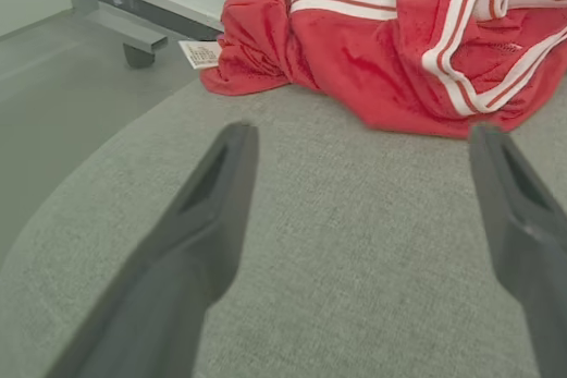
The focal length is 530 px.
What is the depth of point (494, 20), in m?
0.362
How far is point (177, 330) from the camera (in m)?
0.069
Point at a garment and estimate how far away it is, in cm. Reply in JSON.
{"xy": [413, 35], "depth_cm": 32.4}
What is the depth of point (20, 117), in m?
0.845
